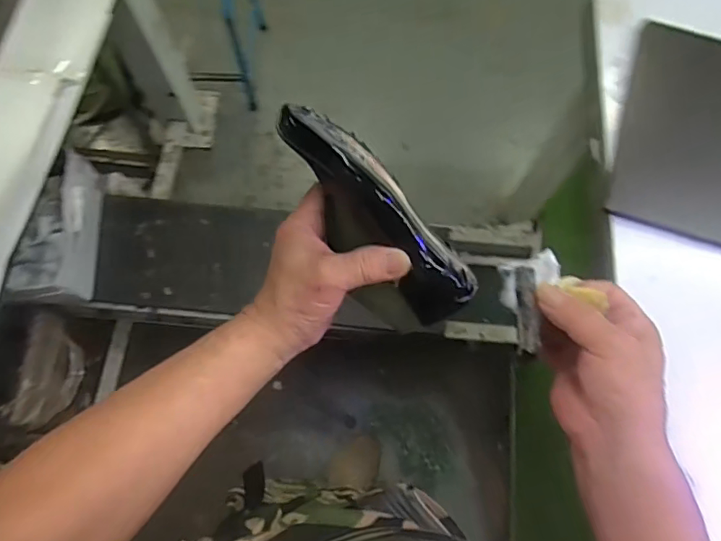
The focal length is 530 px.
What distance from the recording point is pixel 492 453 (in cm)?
135.5

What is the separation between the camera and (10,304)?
3.420 ft

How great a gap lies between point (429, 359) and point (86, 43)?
1.022 m

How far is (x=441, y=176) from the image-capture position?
5.246 feet

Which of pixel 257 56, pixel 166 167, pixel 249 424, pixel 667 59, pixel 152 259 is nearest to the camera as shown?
pixel 667 59

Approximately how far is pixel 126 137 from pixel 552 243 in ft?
4.417

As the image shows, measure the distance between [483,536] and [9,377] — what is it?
113.3 centimetres

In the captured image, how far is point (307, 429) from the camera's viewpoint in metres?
1.389

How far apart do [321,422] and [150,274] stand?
0.571 meters

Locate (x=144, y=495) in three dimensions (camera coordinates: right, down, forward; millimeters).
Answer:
(-137, 142, 336)

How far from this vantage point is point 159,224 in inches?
48.50

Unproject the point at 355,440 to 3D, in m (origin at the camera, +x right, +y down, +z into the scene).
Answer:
(-0.013, 0.441, 1.381)

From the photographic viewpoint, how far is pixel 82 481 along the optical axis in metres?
0.305

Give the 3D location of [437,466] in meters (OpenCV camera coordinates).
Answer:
(0.192, 0.489, 1.327)

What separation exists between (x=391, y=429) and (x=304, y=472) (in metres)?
0.249

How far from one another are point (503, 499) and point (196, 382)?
3.841 feet

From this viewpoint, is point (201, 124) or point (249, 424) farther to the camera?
point (201, 124)

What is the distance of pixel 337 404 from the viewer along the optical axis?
1400mm

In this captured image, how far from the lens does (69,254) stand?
3.493 ft

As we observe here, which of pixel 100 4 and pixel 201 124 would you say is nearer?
pixel 100 4

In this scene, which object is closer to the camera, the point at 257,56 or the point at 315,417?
the point at 315,417

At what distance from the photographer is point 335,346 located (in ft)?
4.632

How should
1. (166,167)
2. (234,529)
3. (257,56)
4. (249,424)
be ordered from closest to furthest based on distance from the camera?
(234,529) < (249,424) < (166,167) < (257,56)
